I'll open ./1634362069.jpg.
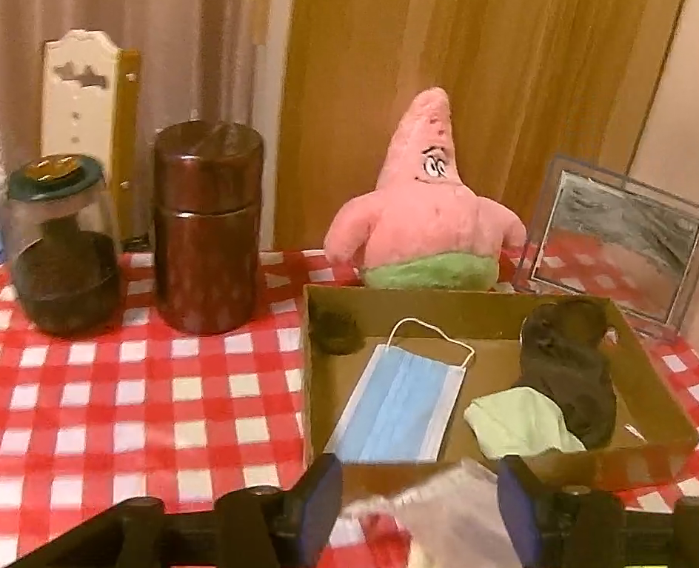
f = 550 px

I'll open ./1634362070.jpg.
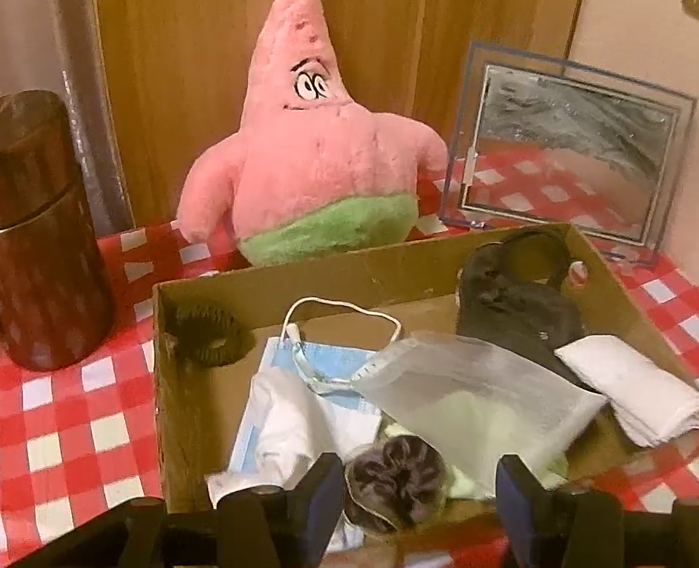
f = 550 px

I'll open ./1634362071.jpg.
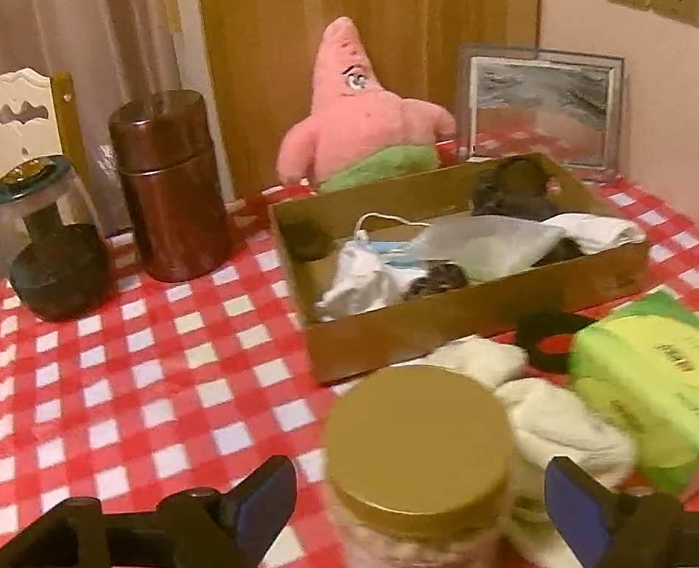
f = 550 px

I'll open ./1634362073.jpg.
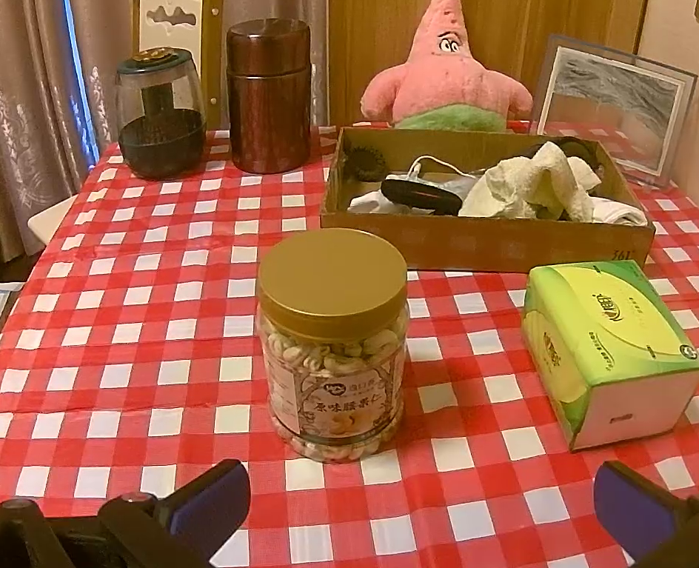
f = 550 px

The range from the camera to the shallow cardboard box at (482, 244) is 534 millimetres.
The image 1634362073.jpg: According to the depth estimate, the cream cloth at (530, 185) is 513 millimetres from the camera.
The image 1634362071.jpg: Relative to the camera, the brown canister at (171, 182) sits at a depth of 557 millimetres.
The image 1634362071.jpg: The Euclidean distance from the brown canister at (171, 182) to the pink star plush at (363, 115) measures 230 millimetres.
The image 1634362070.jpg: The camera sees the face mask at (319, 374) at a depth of 389 millimetres.
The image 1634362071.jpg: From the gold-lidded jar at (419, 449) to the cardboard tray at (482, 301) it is 235 millimetres.
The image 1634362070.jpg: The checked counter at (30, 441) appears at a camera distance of 355 millimetres.
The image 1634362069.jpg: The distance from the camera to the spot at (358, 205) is 585 millimetres.
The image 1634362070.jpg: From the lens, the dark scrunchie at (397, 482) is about 307 millimetres away.
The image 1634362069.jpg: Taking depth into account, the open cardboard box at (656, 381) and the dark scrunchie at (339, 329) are 322 millimetres apart.
